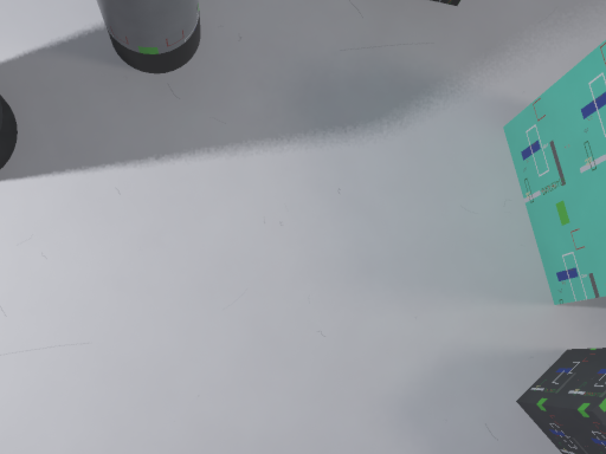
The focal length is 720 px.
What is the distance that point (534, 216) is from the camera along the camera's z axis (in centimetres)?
62.0

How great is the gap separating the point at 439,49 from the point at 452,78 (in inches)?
1.18

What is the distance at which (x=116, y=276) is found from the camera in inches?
23.05

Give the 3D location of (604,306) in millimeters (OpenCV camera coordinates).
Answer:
(265, 70, 623)

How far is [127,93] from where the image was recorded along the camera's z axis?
614mm

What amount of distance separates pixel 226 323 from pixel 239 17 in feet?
0.876

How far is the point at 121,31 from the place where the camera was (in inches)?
21.71

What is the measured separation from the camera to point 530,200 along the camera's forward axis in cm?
62.0

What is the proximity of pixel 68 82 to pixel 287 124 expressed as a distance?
18.5 centimetres

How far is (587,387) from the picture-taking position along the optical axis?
0.511 meters

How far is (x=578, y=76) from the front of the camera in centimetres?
50.8

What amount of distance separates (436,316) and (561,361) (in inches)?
4.41

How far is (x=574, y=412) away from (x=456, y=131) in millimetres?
263

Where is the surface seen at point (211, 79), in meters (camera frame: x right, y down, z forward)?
(-0.078, -0.126, 0.624)

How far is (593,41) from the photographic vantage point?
2.198 ft

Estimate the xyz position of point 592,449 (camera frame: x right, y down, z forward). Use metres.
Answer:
(0.215, 0.166, 0.525)

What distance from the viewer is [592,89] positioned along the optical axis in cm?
49.4

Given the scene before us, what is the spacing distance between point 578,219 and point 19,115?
1.493 feet
